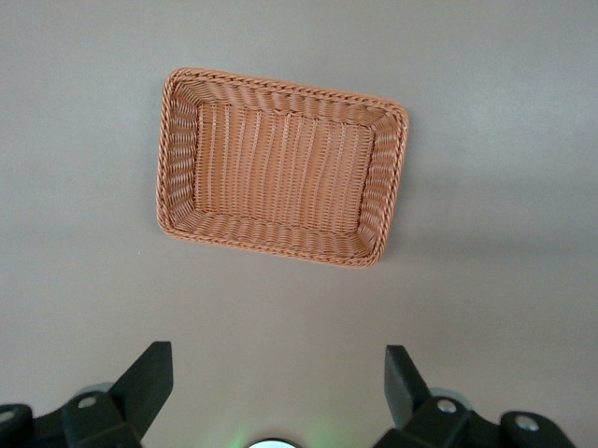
finger alignment to the yellow woven tray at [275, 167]: 3 cm to the left, 12 cm up.
lens-to-yellow woven tray distance: 57 cm.
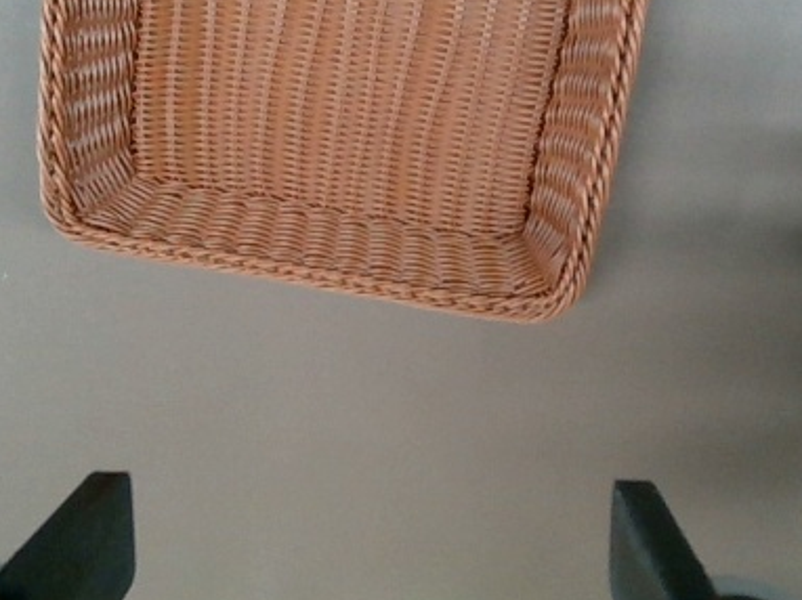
finger alignment to the yellow woven tray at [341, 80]: 4 cm to the left, 12 cm up.
lens-to-yellow woven tray distance: 53 cm.
